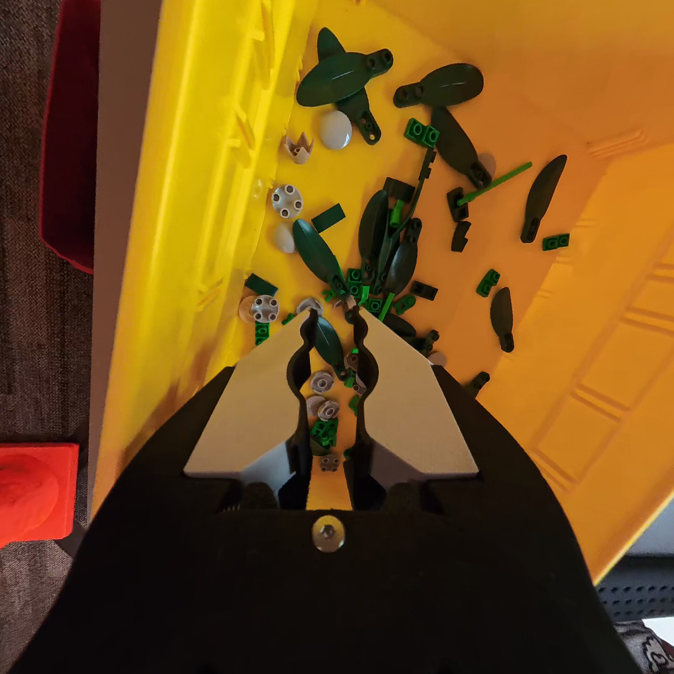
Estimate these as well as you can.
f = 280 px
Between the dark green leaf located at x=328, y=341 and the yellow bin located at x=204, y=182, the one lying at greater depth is the dark green leaf.
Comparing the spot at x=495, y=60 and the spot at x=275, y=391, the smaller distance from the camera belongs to the spot at x=275, y=391.
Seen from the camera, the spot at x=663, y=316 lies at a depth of 13.5 centimeters.
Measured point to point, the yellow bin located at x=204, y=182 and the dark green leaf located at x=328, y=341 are 11.5 centimeters apart.
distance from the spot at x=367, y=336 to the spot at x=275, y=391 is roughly 4.2 centimeters
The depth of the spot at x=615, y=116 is 14.1 centimeters.
